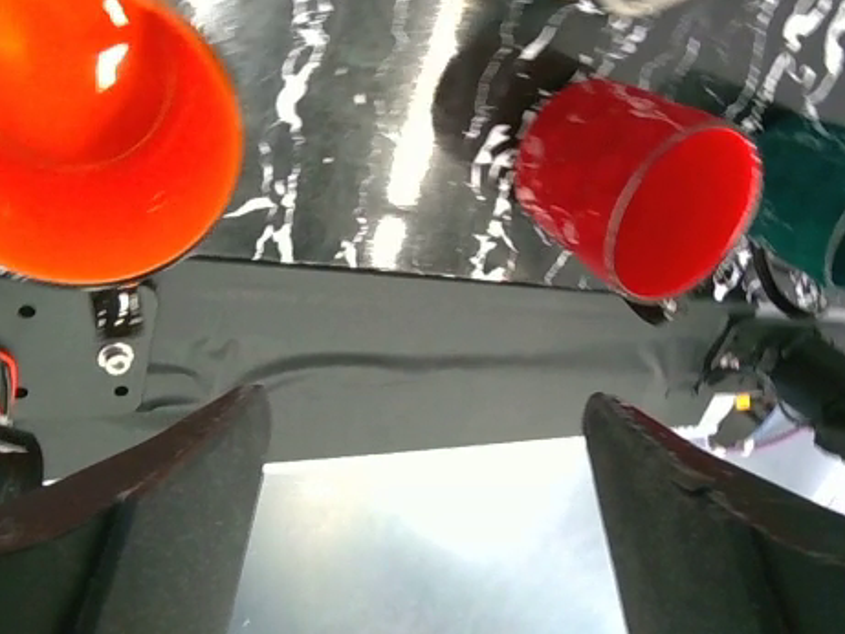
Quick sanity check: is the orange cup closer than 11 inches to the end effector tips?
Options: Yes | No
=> Yes
